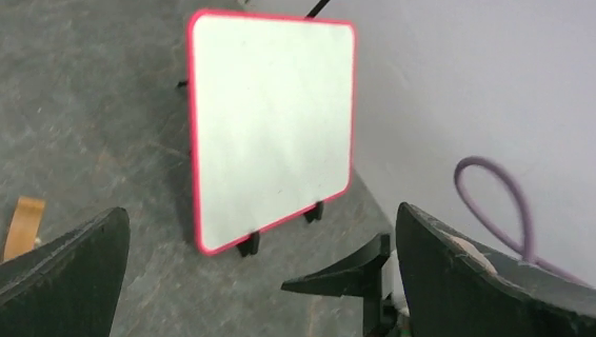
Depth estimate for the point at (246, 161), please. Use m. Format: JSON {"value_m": 0.57}
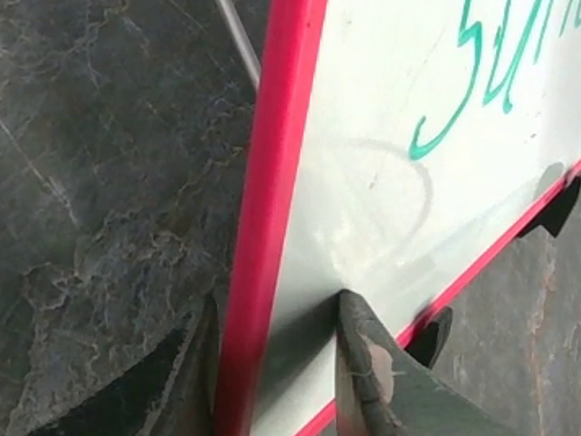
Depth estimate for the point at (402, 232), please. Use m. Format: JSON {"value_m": 0.16}
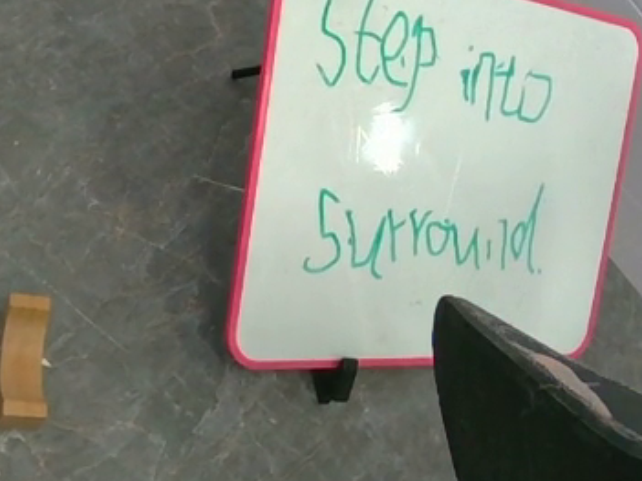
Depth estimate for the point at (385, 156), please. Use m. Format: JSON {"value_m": 0.55}
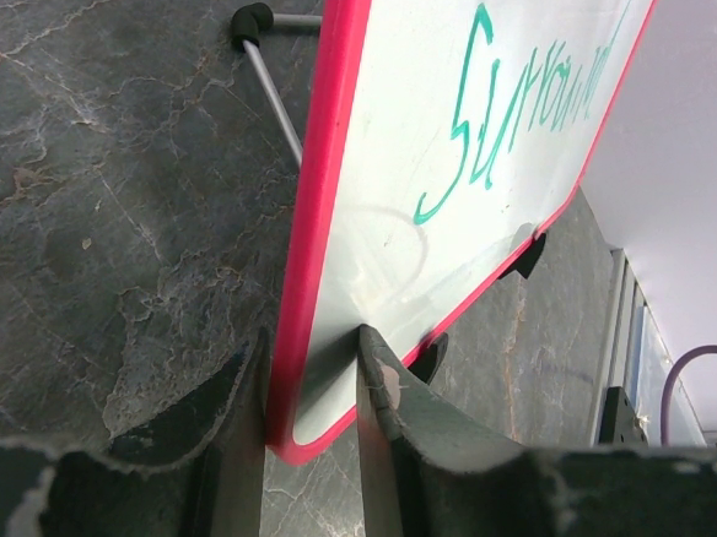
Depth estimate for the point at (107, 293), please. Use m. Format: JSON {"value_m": 0.14}
